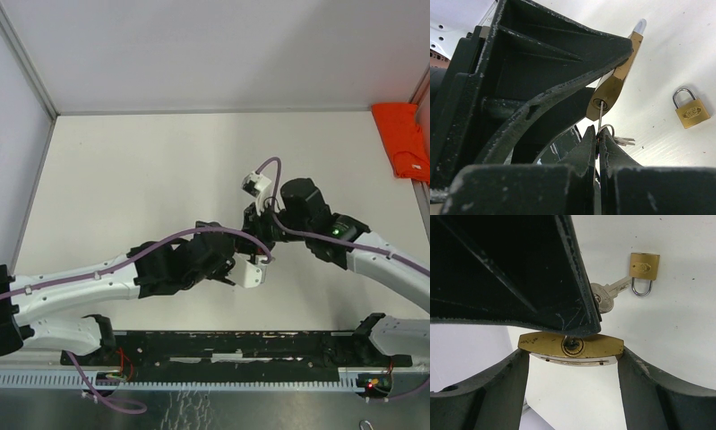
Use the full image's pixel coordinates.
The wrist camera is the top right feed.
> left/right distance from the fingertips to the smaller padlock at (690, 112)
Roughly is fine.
5 inches to the right
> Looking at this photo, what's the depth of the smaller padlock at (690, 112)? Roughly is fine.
approx. 11 inches
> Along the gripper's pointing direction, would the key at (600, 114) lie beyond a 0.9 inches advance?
no
